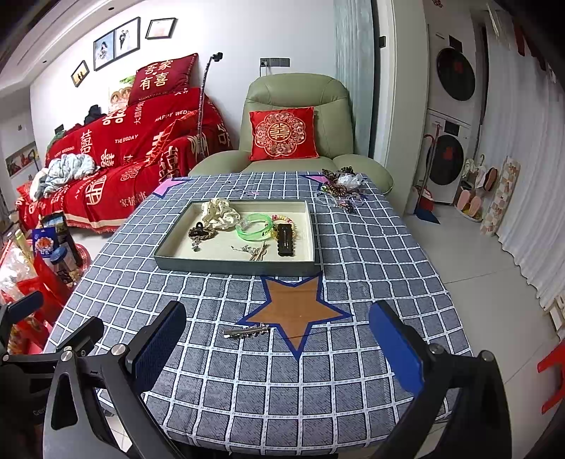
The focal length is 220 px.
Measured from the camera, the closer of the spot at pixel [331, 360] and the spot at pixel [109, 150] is the spot at pixel [331, 360].
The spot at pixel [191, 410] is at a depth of 19 cm.
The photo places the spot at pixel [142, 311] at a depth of 30 cm.
